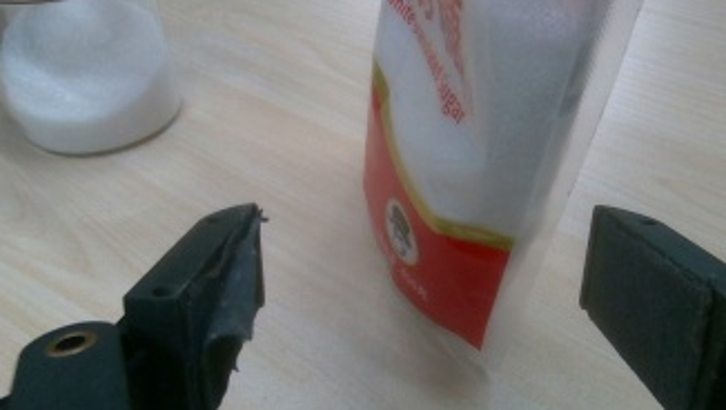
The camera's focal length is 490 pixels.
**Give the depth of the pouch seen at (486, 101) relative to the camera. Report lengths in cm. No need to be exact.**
10

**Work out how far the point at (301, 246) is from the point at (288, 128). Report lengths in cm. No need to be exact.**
8

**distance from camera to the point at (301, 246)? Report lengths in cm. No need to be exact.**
20

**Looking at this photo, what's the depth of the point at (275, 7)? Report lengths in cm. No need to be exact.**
36

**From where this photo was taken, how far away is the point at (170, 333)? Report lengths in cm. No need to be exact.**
6

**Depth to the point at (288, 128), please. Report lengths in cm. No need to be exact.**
26

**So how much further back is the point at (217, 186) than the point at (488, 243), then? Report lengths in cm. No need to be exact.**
11

